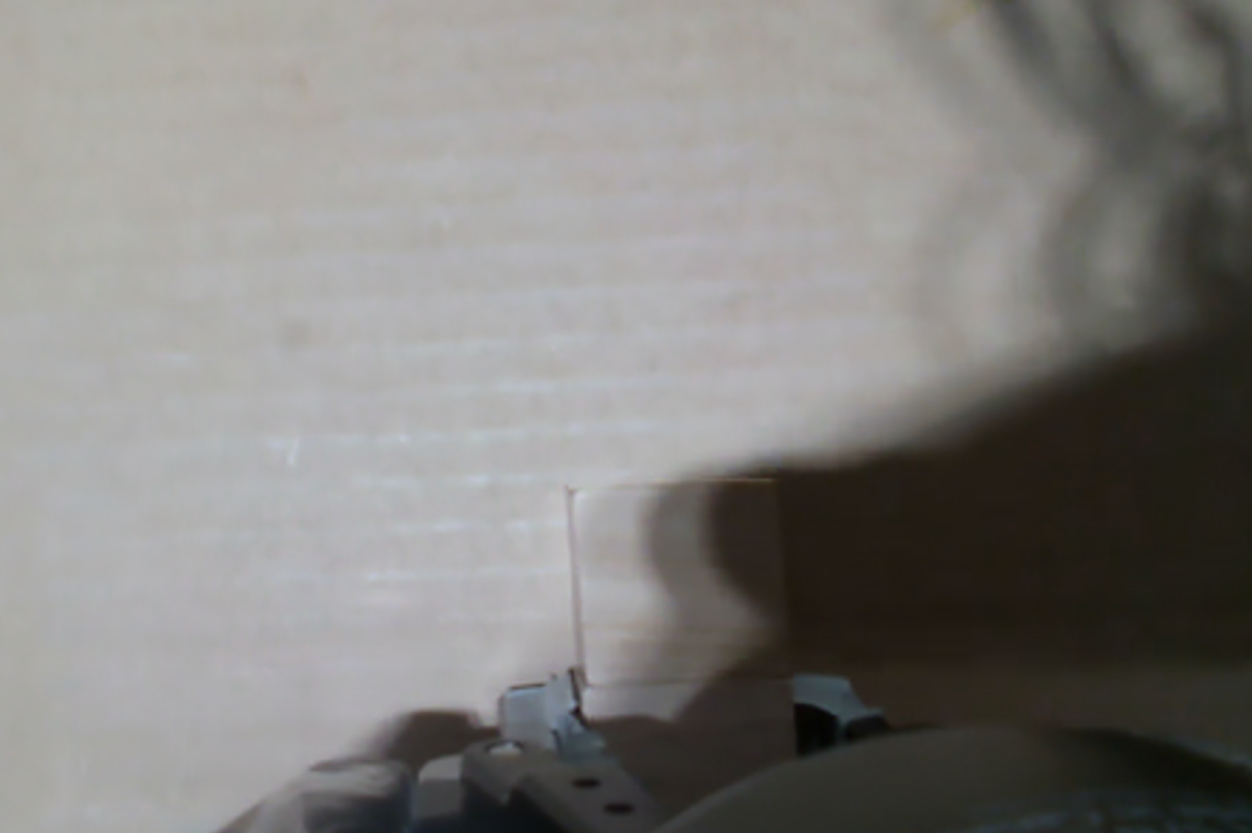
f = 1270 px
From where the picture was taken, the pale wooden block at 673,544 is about 21.4 centimetres away.
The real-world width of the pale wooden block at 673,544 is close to 3.4 centimetres.
